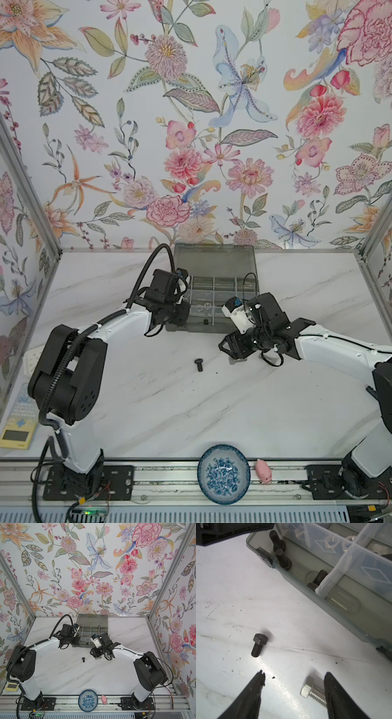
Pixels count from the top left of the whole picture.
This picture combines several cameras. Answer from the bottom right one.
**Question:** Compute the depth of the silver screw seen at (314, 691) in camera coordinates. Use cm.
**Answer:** The camera is 14.2 cm from the silver screw seen at (314, 691).

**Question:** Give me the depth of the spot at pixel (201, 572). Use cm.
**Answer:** The depth is 26.7 cm.

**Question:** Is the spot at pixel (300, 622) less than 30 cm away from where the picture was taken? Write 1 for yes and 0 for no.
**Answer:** 1

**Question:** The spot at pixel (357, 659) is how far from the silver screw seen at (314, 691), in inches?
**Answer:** Best guess: 2.7 in.

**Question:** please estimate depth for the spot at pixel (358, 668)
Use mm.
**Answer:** Looks like 149 mm.

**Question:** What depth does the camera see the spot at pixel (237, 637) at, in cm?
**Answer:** Close to 21.0 cm.

